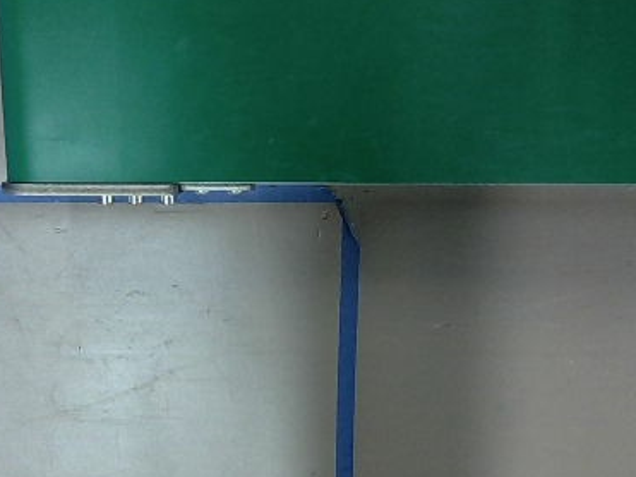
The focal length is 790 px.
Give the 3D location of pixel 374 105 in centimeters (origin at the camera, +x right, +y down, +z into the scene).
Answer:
(2.4, -5.8, 35.8)

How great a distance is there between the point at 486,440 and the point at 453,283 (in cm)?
9.4

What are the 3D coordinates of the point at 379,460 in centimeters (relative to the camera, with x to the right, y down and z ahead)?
(3.6, 12.8, 45.4)

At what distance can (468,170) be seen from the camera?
0.36m

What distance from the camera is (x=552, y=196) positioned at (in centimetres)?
44.1

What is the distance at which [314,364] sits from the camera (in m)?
0.44

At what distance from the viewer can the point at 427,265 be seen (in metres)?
0.44

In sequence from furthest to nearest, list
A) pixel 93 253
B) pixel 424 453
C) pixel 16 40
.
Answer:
1. pixel 424 453
2. pixel 93 253
3. pixel 16 40

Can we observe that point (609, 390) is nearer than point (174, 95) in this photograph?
No

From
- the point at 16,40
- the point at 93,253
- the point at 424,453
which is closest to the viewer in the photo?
the point at 16,40

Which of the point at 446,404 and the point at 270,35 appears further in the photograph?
the point at 446,404

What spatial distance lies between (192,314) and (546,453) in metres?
0.22

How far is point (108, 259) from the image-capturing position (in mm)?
429

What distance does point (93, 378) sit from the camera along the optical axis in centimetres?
43.7

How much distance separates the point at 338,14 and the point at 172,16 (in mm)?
71

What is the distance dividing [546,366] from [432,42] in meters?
0.20

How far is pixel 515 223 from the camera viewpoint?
0.44m

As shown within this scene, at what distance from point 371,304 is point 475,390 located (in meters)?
0.08

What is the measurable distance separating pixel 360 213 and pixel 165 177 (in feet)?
0.40

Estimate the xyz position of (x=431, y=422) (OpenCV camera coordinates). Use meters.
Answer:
(0.065, 0.105, 0.453)

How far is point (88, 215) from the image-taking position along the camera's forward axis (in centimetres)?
42.5

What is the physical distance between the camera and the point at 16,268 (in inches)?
16.77
